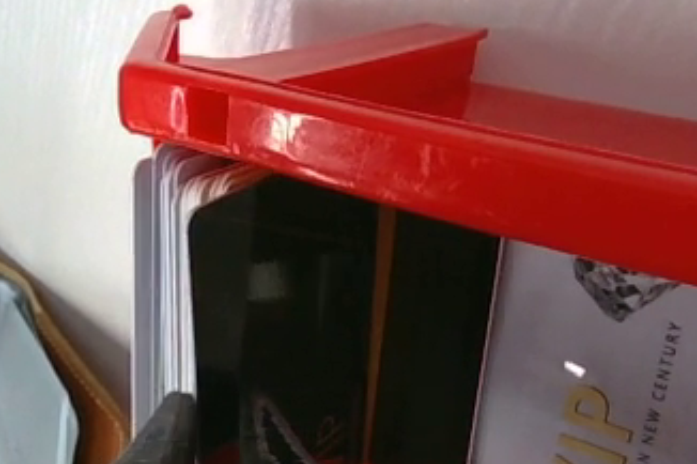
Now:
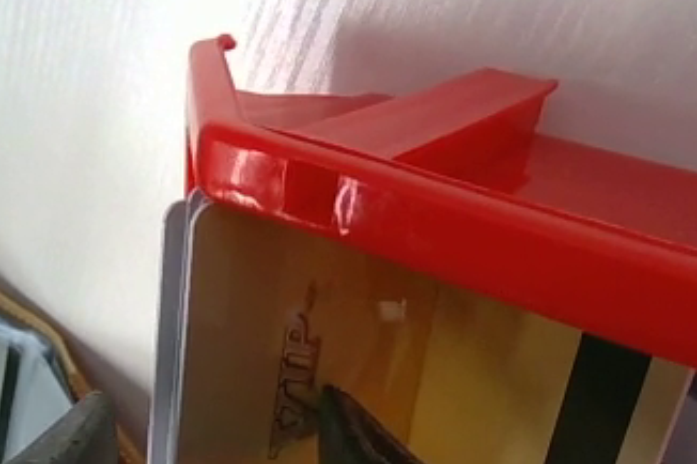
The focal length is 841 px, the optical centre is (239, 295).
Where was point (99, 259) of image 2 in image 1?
[57, 211]
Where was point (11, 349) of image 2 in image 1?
out of view
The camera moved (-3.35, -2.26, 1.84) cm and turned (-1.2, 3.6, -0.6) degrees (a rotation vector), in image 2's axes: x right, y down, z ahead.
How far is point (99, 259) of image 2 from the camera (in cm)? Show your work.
Match in image 1: (57, 211)
Lens distortion: small
Without the rotation = (57, 211) rotated by (1.2, -3.6, 0.6) degrees = (1, 189)
Shift in x = 1 - 99 = -98 px
Pixels from centre = 1 - 239 = -238 px
Depth = (focal length · move right - pixels from centre · move ahead) / shift = (841 · (-3.35) - (-238) · 1.84) / (-98) = (-2817.35 - (-437.92)) / (-98) = -2379.43 / (-98) = 24.3 cm
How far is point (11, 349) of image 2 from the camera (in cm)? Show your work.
Match in image 1: out of view, so can't triangulate
Depth ≈ 26.3 cm
